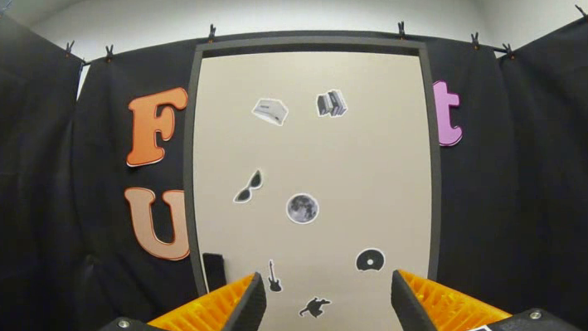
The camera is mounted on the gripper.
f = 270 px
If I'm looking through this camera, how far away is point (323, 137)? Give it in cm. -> 37.0 cm.
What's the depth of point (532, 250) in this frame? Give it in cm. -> 68.1 cm.
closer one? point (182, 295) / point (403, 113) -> Point (403, 113).
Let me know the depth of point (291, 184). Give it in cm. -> 36.8 cm.
